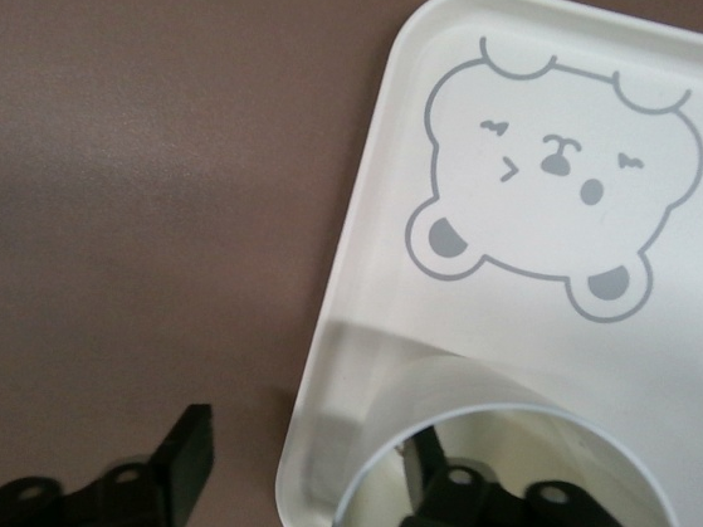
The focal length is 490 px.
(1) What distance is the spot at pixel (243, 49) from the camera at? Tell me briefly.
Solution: It's 0.185m away.
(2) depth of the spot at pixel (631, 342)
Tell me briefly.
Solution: 0.186m, roughly.
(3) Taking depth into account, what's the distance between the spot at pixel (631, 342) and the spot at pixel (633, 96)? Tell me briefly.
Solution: I get 0.092m.
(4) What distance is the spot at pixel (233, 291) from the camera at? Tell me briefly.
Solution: 0.190m from the camera.
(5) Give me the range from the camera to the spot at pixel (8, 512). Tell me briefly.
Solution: Looks like 0.098m.
